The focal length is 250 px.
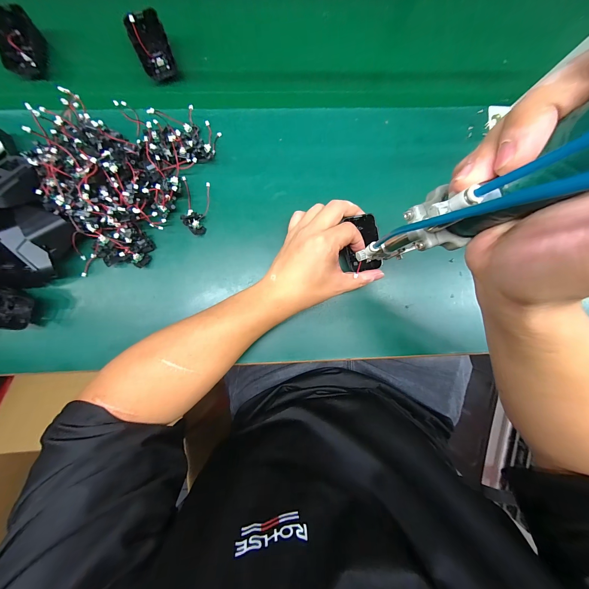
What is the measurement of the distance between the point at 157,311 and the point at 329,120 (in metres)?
0.356

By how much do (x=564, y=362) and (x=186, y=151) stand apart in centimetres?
41.6

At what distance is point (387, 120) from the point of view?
1.125 ft

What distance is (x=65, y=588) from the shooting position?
0.149 meters

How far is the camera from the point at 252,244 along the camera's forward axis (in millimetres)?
342

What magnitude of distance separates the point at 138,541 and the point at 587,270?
0.311 meters

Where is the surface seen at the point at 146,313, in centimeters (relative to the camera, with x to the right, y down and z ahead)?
(-20.0, 2.6, 33.9)

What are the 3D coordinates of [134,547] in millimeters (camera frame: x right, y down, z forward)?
(-114, 180, 179)

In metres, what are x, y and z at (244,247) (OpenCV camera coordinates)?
(-0.068, -0.065, 0.343)

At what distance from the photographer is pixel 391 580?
0.578 ft

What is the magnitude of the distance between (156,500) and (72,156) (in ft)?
1.171

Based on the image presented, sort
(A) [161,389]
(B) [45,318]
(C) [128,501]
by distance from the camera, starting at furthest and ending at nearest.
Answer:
(B) [45,318] > (A) [161,389] > (C) [128,501]

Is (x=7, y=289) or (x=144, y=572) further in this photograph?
(x=7, y=289)

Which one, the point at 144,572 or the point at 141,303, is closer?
the point at 144,572

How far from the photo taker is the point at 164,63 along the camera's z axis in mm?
339

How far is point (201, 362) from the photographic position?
26.9cm

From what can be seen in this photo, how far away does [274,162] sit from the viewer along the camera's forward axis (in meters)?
0.350

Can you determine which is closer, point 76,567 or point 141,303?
point 76,567

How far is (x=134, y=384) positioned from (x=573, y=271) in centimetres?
32.8

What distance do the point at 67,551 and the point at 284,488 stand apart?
0.172 meters

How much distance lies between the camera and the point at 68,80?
1.216ft

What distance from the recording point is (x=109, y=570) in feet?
0.532

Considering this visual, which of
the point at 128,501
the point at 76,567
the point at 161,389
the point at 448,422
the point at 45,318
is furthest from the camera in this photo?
the point at 448,422
